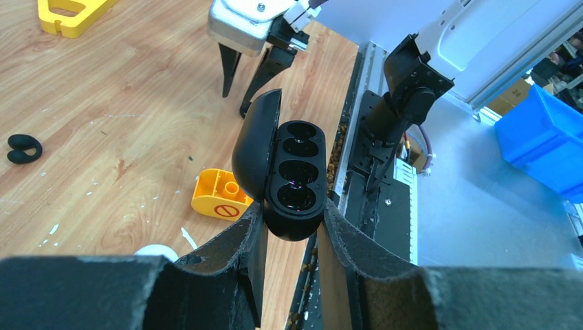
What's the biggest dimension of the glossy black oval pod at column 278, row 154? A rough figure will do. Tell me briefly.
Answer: It's about 6 cm long.
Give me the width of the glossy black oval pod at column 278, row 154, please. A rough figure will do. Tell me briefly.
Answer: Maybe 4 cm.
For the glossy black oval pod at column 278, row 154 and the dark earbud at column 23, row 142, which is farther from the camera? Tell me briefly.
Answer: The dark earbud is deeper.
